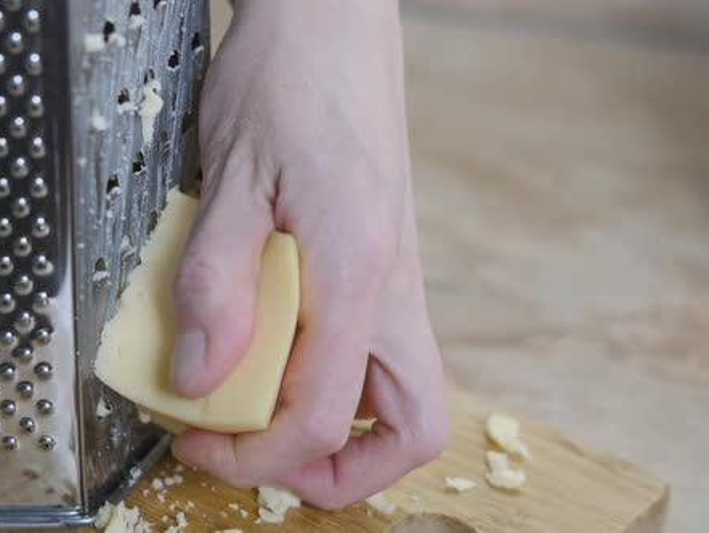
[request] Is the block of cheese at (156, 334) nearer than 100 cm to the camera or not?
[reply] yes
[request] Is the surface at (2, 45) nearer than 30 cm to the camera or not?
[reply] no
[request] Is the surface at (294, 212) nearer than 24 cm to the camera or not?
[reply] no
[request] Is the surface at (167, 97) nearer than 75 cm to the camera or not?
[reply] yes
